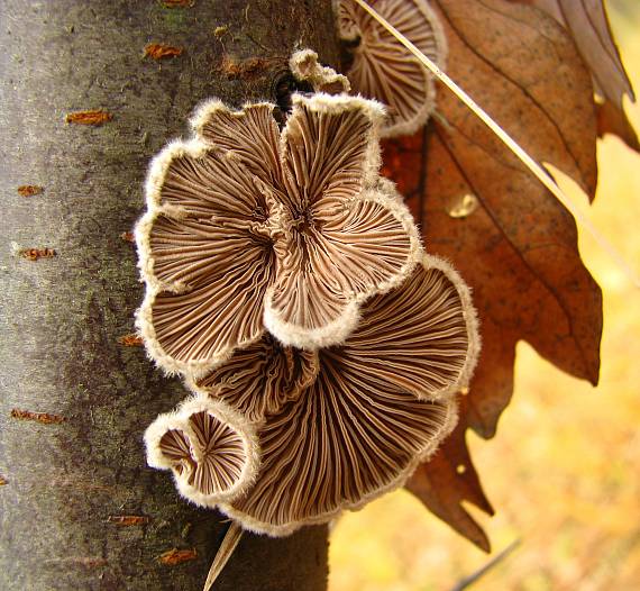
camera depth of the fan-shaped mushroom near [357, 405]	8.5 centimetres
